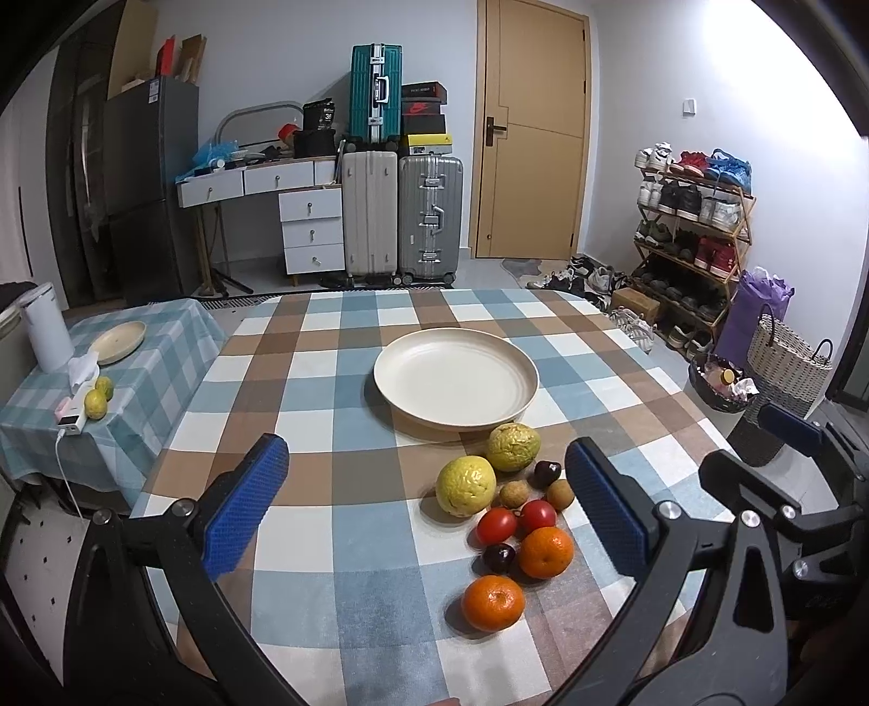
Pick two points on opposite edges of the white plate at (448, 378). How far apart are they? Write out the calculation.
True size ≈ 19.8 cm
Opposite edges: (373, 369), (537, 388)
Size in pixels = √((537 - 373)² + (388 - 369)²) = 165 px
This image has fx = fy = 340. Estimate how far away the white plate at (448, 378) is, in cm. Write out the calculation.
Depth = focal length × true size / size in pixels = 340 × 19.8 / 165 = 40.8 cm
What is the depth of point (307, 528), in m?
0.234
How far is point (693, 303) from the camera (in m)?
1.250
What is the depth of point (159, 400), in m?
0.567
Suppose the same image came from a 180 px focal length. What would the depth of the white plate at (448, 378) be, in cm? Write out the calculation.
Depth = focal length × true size / size in pixels = 180 × 19.8 / 165 = 21.6 cm
